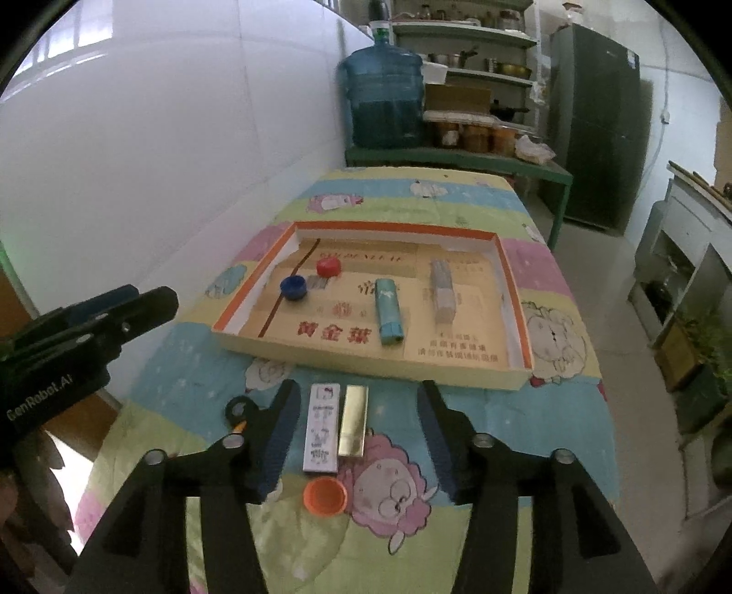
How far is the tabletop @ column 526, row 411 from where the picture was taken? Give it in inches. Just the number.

7.9

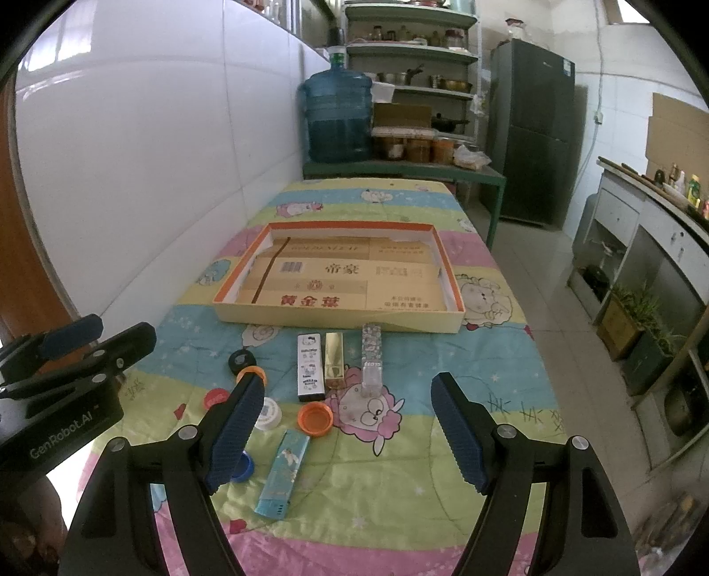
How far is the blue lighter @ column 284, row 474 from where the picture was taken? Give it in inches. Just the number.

7.1

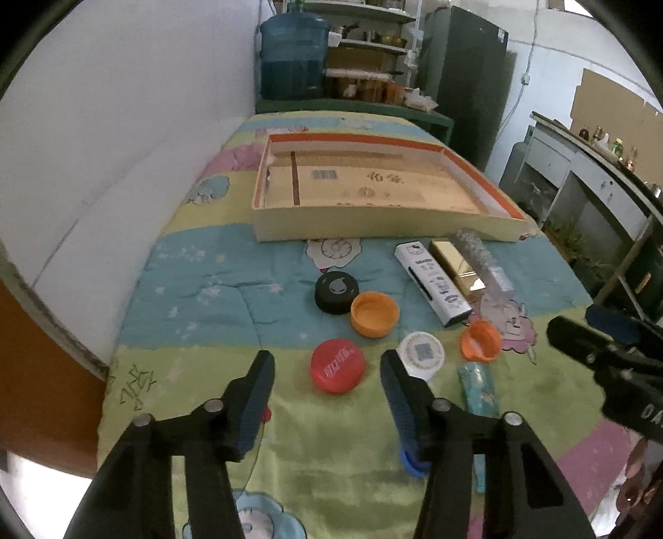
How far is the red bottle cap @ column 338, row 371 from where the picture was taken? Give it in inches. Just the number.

5.1

